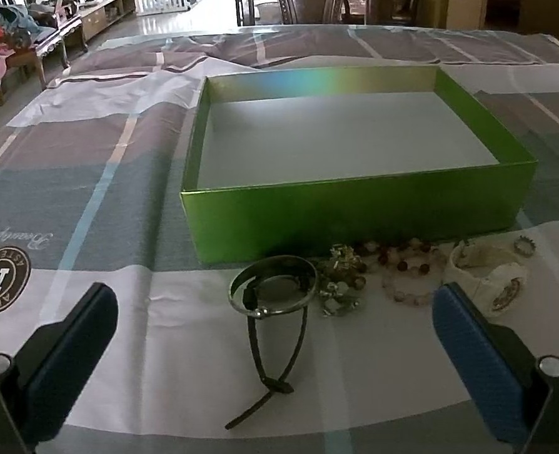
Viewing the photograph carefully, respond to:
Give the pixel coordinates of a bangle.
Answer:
(271, 286)

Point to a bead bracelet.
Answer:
(407, 273)

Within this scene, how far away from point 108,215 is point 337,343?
0.780 ft

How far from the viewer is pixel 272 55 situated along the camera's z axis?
62.6 centimetres

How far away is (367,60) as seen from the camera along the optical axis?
599mm

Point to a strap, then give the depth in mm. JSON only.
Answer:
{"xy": [277, 386], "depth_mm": 220}

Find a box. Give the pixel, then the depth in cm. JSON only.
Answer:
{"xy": [354, 211], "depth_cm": 26.8}

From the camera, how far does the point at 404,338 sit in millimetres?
243

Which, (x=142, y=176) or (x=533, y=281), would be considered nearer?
(x=533, y=281)

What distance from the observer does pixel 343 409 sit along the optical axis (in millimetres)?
211

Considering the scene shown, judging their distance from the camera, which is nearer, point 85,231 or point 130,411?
point 130,411

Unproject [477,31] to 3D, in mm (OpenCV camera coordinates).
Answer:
(495, -464, 766)

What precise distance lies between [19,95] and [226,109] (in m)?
3.12

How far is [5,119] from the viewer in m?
2.24

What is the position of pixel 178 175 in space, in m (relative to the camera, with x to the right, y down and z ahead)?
(-0.104, -0.052, 0.384)

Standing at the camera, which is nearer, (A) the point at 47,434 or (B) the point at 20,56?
(A) the point at 47,434

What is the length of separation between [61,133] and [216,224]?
347mm

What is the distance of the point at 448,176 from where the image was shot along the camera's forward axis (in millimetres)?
255

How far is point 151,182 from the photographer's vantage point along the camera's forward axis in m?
0.37

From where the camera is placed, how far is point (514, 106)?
482 mm

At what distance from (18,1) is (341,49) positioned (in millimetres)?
3642
